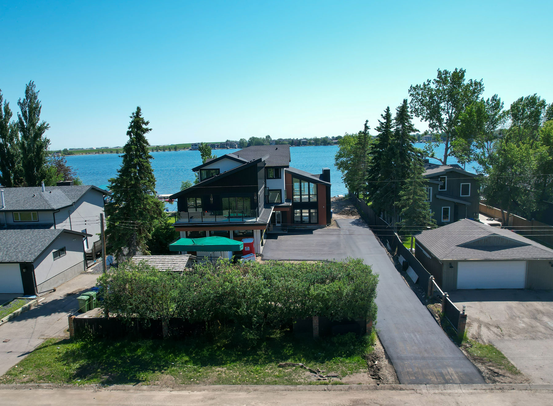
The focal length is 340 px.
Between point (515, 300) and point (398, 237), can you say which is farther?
point (398, 237)

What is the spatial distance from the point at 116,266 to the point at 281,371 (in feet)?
49.8

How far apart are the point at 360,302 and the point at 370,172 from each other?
2642cm

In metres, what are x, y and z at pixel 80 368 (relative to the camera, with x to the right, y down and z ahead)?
(-7.26, 6.11, 12.52)

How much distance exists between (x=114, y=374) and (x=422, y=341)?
11.7 m

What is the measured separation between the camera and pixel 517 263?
18.8 meters

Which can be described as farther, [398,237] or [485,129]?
[485,129]

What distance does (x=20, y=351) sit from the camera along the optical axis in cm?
1388

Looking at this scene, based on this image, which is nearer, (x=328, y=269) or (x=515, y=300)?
(x=328, y=269)

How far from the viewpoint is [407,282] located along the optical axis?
2036 centimetres

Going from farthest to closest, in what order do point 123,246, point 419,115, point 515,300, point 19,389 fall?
point 419,115
point 123,246
point 515,300
point 19,389

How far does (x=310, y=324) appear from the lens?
14.0 metres

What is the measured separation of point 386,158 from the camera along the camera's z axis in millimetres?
33375

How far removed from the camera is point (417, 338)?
13656 millimetres

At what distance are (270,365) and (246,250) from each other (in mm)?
12507

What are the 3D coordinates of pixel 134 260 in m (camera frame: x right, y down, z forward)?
(-7.61, 3.06, 18.09)

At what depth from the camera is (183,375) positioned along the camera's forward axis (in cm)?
1193

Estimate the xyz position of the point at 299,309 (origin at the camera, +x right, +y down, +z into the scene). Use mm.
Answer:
(906, 4253, 13562)

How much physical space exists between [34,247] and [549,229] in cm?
3912

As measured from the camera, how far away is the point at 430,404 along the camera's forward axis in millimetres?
10125

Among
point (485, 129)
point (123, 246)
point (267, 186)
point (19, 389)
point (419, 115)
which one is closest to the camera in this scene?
point (19, 389)

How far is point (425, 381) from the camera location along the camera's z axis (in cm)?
1116

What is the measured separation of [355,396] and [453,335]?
6140 millimetres
